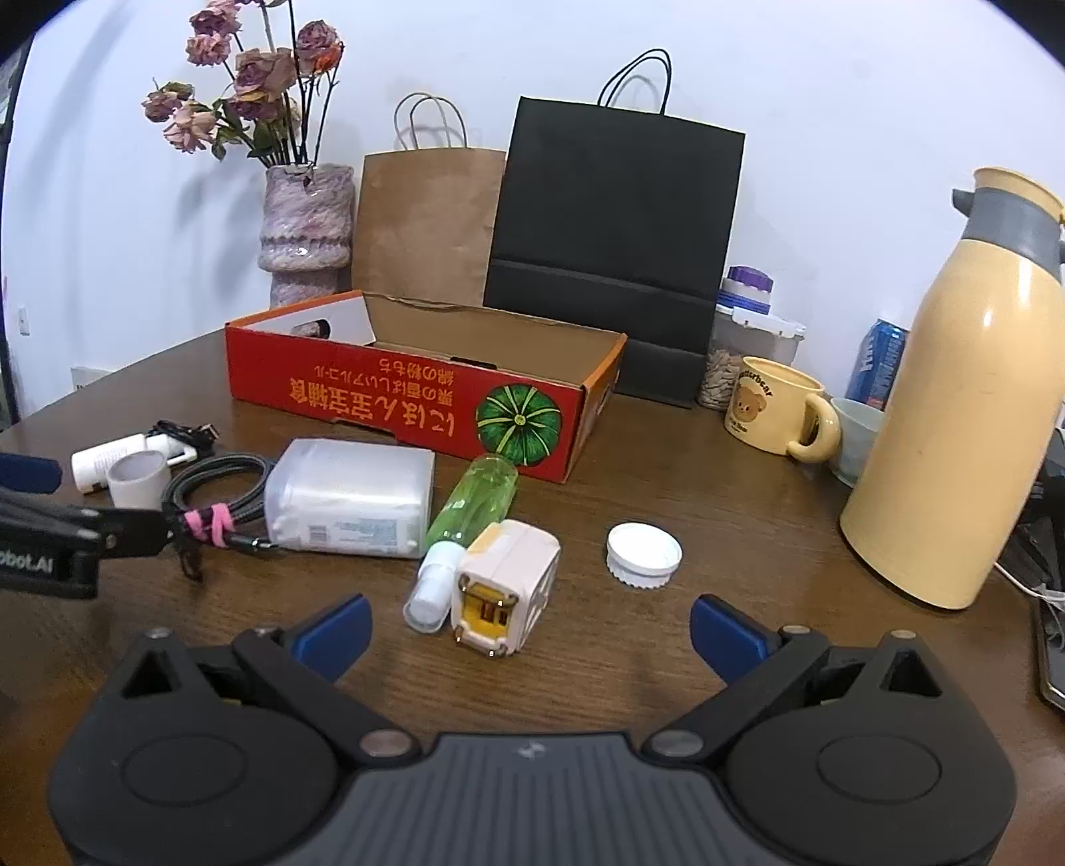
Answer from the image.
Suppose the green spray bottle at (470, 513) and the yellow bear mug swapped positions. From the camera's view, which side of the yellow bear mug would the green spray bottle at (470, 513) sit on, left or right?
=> right
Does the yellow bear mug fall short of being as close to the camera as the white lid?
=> yes
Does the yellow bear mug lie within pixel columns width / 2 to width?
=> yes
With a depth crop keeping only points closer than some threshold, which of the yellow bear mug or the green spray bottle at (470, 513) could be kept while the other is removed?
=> the green spray bottle
